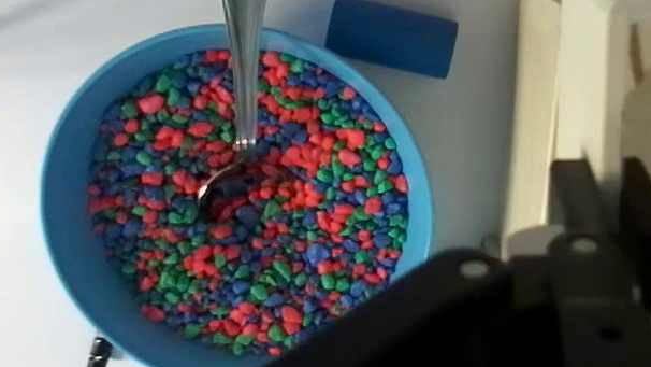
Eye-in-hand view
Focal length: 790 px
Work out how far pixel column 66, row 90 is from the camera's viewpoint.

42.8 centimeters

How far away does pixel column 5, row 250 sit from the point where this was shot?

46.3 centimeters

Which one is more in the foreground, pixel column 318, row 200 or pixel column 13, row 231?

Pixel column 318, row 200

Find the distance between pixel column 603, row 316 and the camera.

9.8 centimeters

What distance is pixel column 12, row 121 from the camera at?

43.7 centimeters

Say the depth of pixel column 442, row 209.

42.7 centimeters

